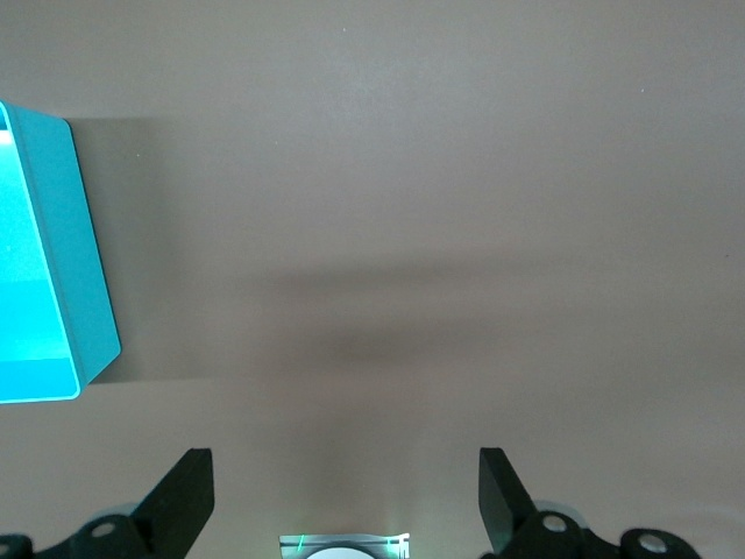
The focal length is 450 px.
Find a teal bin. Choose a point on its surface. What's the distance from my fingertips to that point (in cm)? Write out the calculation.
Where the fingertips would meet: pixel (347, 455), depth ~ 16.4 cm
Teal bin: pixel (40, 290), depth ~ 57.5 cm
Forward = object depth - fingertip depth = 57.5 - 16.4 = 41.1 cm
Right of the fingertips ~ -42.2 cm
Down from the fingertips ~ -5.5 cm
Distance = sqrt(forward**2 + right**2 + down**2) = sqrt(41.1**2 + (-42.2)**2 + (-5.5)**2) = 59.2 cm
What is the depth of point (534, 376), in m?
0.606
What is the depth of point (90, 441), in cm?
64.2
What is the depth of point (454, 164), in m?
0.532
